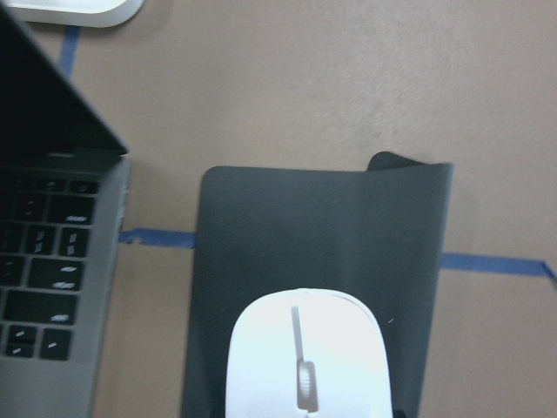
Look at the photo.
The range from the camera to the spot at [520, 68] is 265 mm.
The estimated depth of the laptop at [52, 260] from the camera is 228 mm.
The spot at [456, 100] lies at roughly 260 mm from the camera.
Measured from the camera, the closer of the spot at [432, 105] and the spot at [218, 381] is the spot at [218, 381].
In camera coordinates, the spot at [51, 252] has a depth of 229 mm.
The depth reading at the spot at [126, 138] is 251 mm.
